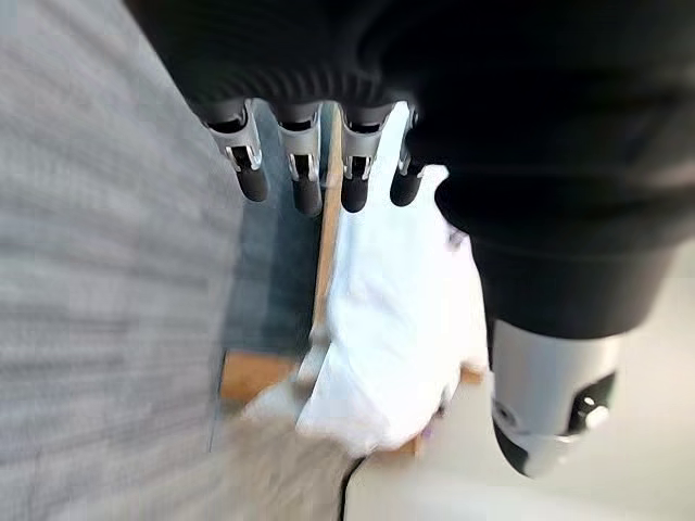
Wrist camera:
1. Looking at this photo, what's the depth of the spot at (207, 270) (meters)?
I'd say 0.840 m.
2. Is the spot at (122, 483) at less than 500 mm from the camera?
No.
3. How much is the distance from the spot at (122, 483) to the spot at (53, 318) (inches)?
About 13.6 in, straight-line.
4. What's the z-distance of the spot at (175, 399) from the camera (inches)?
The spot at (175, 399) sits about 29.9 in away.
